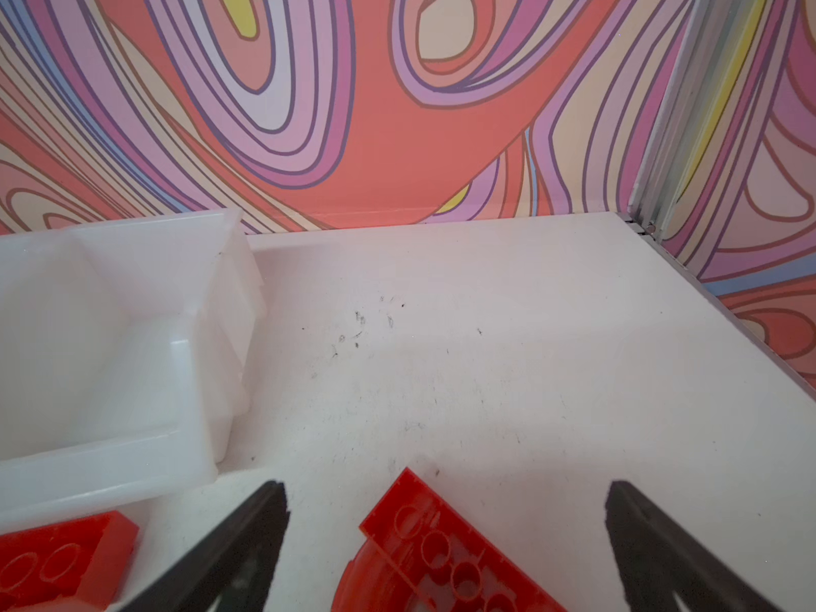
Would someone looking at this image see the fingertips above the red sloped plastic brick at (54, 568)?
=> yes
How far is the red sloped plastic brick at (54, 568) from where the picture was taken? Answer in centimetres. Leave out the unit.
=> 14.5
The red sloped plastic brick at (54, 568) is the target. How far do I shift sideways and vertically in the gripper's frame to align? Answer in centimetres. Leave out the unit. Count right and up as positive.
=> (-16.3, -7.2)
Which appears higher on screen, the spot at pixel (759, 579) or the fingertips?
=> the fingertips
